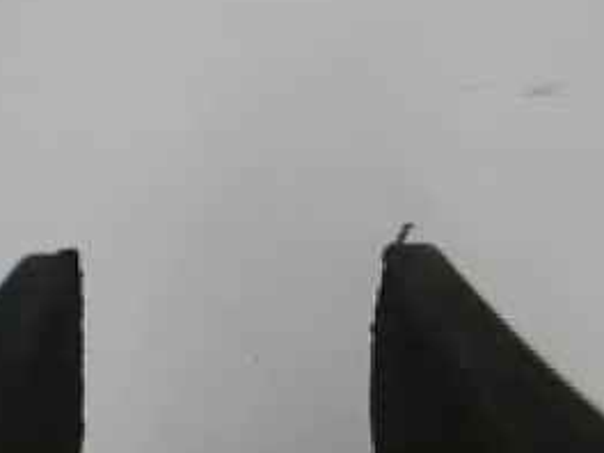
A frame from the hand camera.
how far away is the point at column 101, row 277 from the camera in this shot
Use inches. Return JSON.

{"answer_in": 12.7}

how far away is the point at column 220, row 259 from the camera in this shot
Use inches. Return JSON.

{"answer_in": 12.9}

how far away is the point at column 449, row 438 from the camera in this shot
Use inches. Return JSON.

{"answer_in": 3.7}

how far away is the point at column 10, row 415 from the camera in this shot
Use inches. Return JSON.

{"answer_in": 3.4}

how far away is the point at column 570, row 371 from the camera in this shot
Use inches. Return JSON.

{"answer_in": 12.8}

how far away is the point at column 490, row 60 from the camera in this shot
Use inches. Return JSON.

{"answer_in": 14.5}

